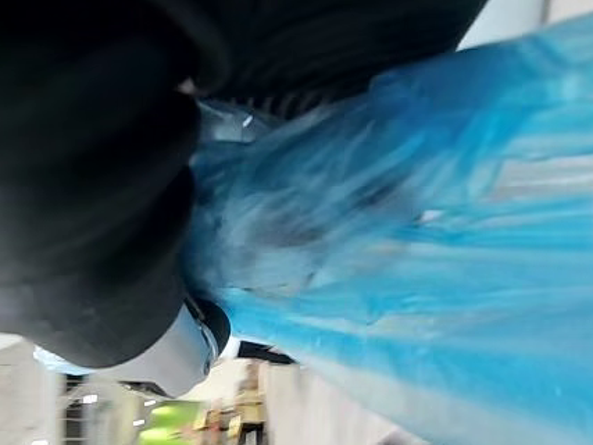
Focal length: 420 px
closest between the surface at column 249, row 53 and the surface at column 445, row 349 ... the surface at column 249, row 53
dist the surface at column 249, row 53 to the surface at column 445, row 349 ... 0.153 metres
distance from camera to the surface at column 383, row 156 ... 0.122 metres
the surface at column 42, row 298 camera depth ... 0.065 metres
